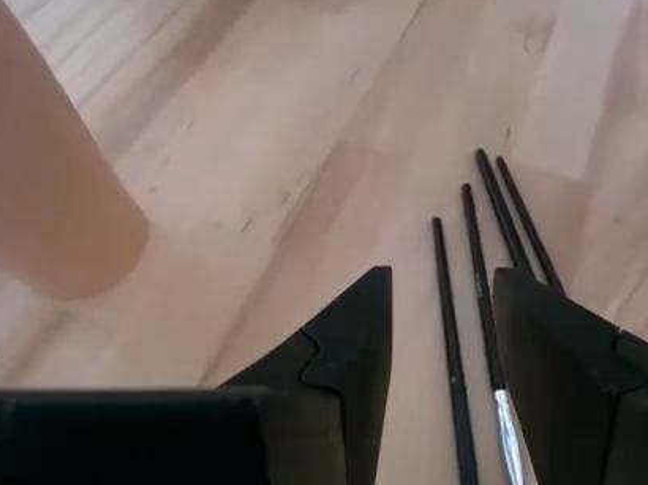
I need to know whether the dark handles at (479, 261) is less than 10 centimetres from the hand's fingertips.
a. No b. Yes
a

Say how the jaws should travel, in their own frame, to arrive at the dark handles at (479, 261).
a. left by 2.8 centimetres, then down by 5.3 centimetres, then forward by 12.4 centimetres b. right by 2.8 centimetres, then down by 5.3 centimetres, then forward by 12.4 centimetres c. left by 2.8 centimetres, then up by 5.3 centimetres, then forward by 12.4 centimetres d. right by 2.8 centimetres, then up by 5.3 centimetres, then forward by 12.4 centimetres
b

